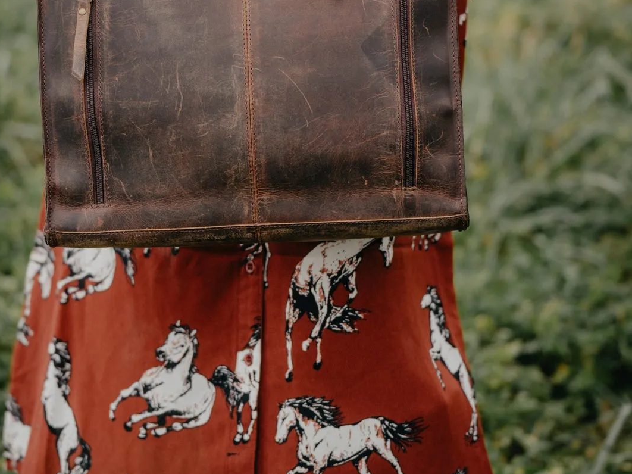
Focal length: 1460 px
- From this vantage point, how far off is the leather briefcase seen at (240,72), in feet? Tell me briefly.
- 4.1 feet from the camera.
- What's the spatial distance between the leather briefcase seen at (240,72) and the zipper seen at (89,75), in feet? Tell me briefly.
- Straight line: 0.4 feet.
- Can you tell if the zipper seen at (89,75) is more than 2 feet away from the camera? Reply YES or NO.
- YES
- What distance separates pixel (172,258) from the camera, in feet? Tell me briefly.
- 4.5 feet from the camera.
- depth from camera for pixel (93,228)
Use feet. Answer in a sentence.
- The camera is 4.2 feet from pixel (93,228).
- how far away is pixel (308,105) from the camera in this shot
Use feet. Answer in a sentence.
- I'd estimate 4.1 feet.
